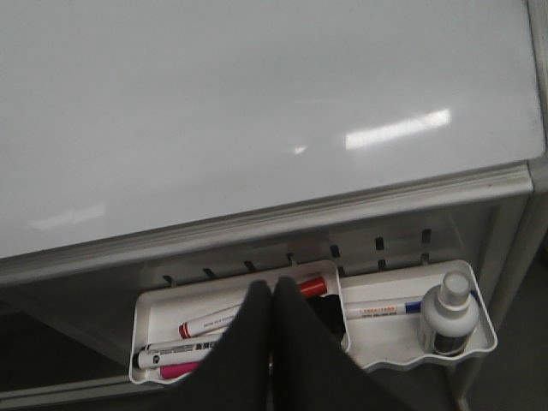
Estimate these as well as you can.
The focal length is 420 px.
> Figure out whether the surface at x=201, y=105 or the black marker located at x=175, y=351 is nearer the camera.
surface at x=201, y=105
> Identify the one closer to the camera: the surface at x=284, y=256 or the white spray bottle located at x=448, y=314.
white spray bottle located at x=448, y=314
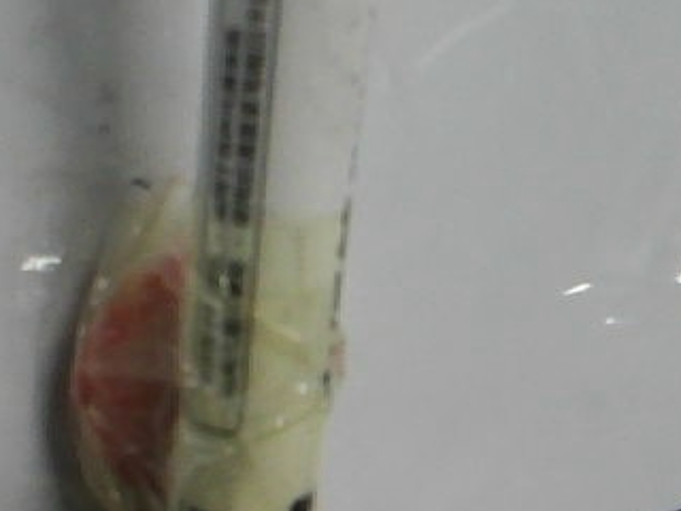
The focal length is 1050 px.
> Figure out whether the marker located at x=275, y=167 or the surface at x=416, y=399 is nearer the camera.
marker located at x=275, y=167
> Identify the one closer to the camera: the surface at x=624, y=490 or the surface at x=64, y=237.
surface at x=64, y=237
